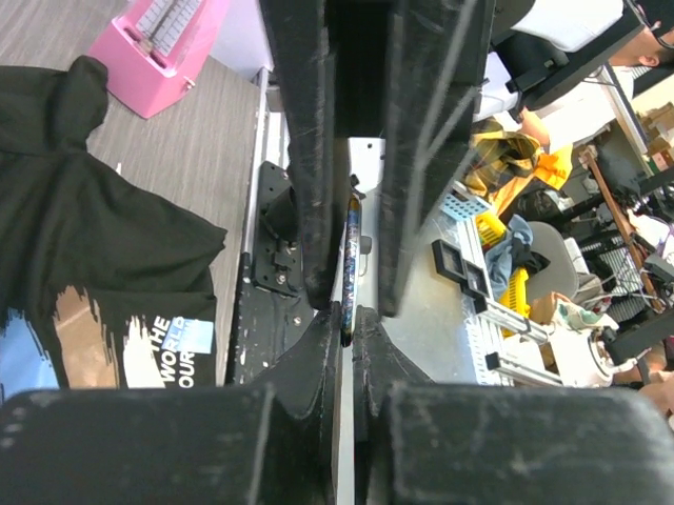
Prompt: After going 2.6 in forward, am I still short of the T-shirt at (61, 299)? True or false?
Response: true

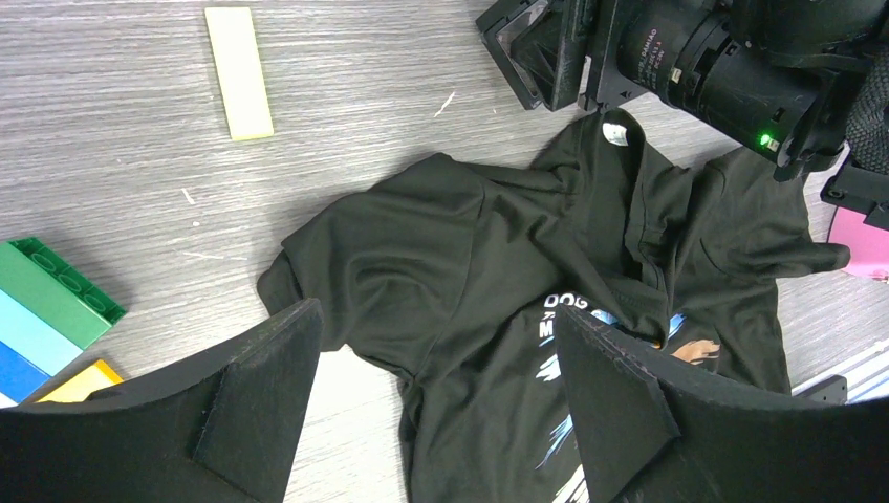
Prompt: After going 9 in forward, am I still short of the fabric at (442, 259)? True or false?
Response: false

